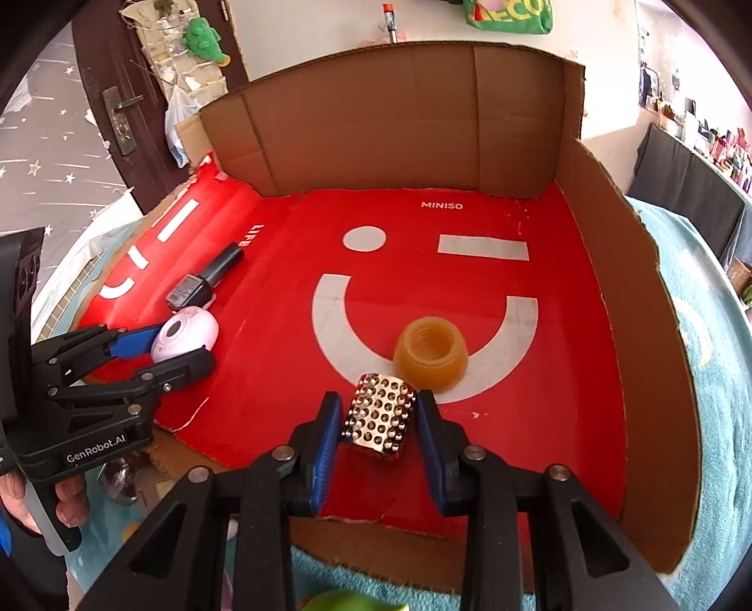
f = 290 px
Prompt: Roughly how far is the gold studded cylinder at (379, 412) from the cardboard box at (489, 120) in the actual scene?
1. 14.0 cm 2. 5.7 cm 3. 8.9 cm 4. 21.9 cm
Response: 4.

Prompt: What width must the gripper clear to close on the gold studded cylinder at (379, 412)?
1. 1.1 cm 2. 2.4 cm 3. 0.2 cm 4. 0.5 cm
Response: 2.

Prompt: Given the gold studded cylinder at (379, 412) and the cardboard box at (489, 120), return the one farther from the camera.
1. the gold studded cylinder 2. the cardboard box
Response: 2.

